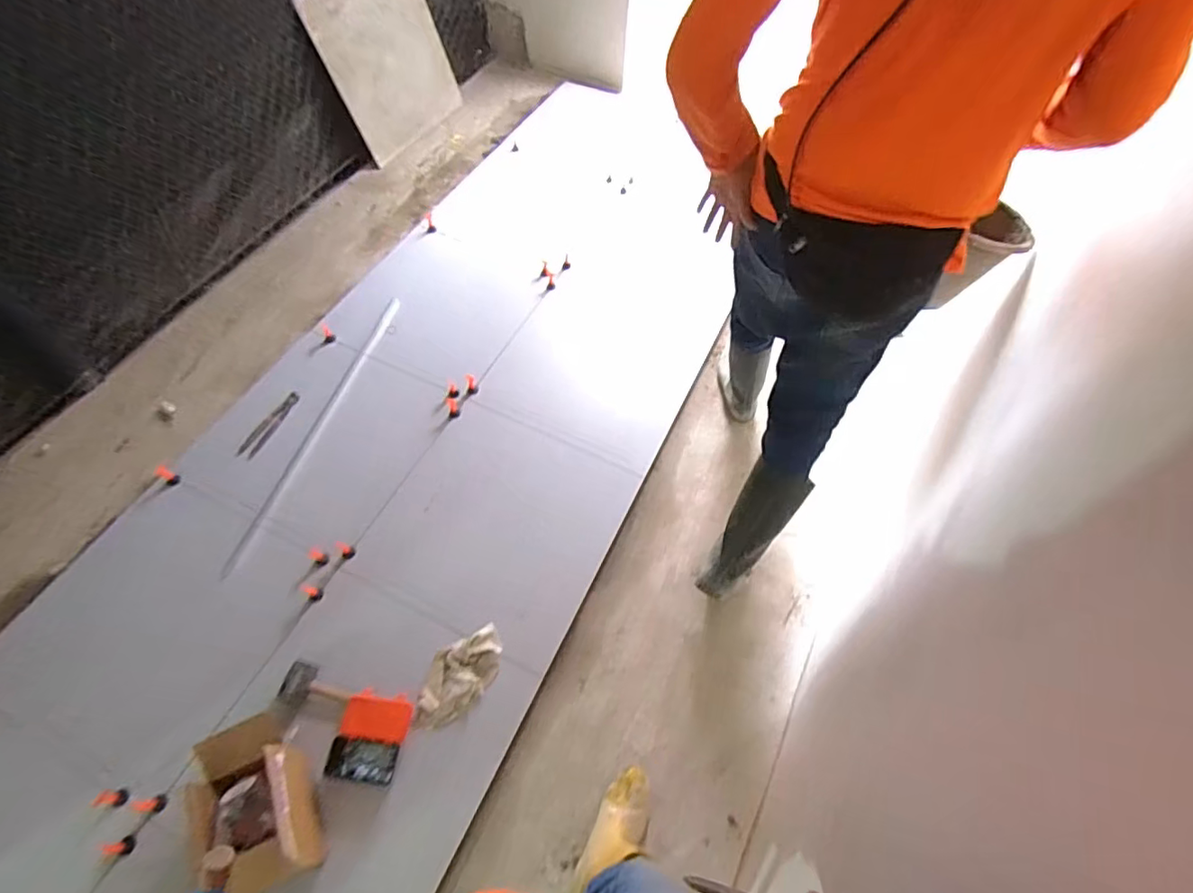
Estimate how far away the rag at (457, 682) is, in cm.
133.5
